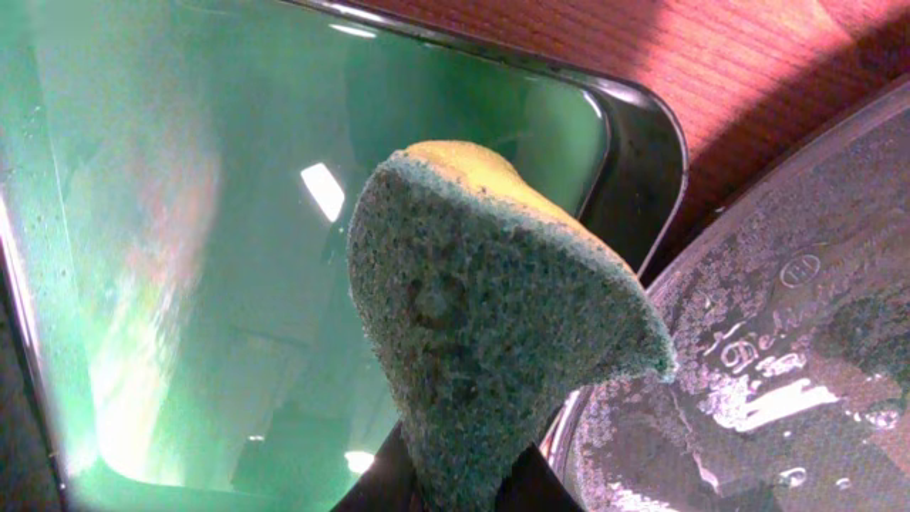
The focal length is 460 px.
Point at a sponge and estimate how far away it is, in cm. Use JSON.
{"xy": [484, 313], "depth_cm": 6.7}
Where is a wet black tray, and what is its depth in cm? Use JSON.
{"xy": [796, 327], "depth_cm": 18.6}
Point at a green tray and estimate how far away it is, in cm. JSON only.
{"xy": [169, 214], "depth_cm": 14.6}
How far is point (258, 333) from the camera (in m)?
0.17
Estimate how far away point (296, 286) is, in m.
0.16
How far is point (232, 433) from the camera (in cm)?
20.2
